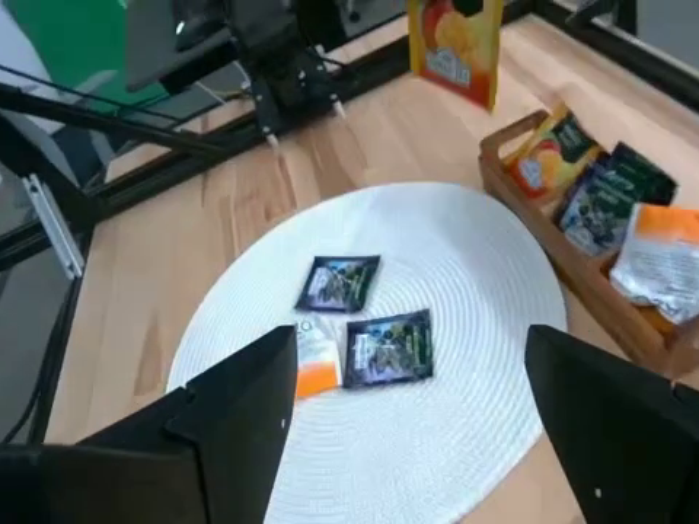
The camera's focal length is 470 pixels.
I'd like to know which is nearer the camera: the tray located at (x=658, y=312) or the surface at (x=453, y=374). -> The tray located at (x=658, y=312), I think.
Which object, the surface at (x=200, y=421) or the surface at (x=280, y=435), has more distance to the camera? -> The surface at (x=280, y=435) is further.
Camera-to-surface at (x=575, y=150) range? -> That's 38.0 cm.
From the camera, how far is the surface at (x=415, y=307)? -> Its depth is about 41.4 cm.
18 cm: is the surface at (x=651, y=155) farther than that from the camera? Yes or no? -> Yes.
